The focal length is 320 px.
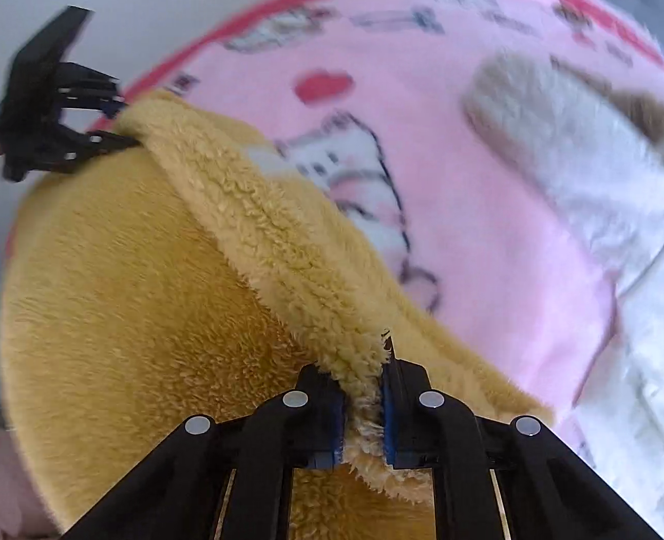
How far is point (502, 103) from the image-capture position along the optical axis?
0.918 ft

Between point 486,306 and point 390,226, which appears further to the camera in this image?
point 390,226

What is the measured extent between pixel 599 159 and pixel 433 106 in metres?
0.225

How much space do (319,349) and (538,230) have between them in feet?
0.945

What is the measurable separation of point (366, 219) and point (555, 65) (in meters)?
0.515

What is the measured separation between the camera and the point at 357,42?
437 mm

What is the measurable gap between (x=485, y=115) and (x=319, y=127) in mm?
201

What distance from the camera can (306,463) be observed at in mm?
66

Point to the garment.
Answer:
[132,324]

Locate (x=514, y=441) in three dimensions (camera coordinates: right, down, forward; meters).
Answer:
(0.041, 0.040, 0.056)

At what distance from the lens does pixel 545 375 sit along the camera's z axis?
0.746 ft

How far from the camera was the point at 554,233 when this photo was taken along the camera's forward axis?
0.885 feet

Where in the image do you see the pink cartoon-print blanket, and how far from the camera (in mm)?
[466, 170], 314 mm

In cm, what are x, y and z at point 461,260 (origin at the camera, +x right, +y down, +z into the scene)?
(12.0, -0.9, 27.9)

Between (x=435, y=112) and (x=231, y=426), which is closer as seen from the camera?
(x=231, y=426)

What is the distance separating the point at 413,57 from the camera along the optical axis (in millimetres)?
405

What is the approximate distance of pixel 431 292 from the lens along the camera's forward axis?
10.67 inches

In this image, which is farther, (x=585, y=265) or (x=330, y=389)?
(x=585, y=265)

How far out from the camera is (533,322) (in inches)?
9.70
